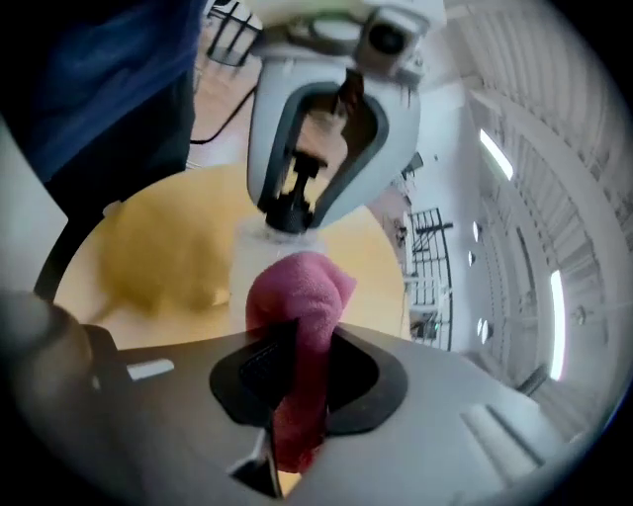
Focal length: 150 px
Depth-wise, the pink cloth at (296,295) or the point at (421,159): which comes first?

The pink cloth at (296,295).

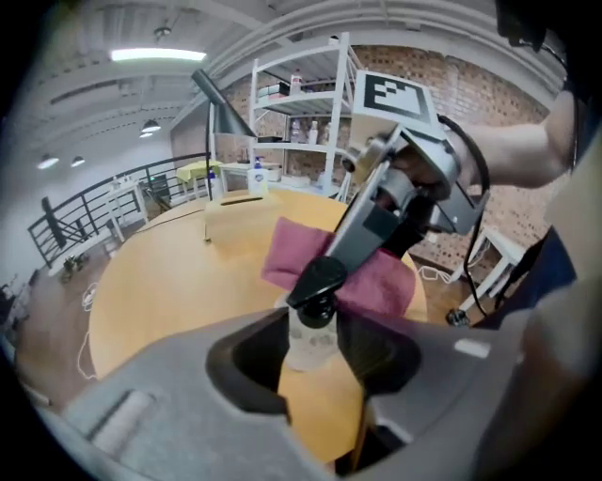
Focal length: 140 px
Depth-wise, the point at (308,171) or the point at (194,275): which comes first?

The point at (194,275).

